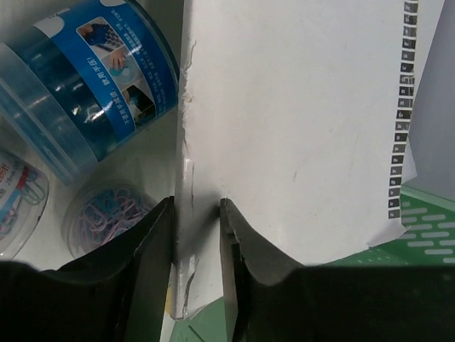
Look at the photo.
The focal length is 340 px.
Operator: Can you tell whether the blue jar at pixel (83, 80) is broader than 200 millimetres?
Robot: No
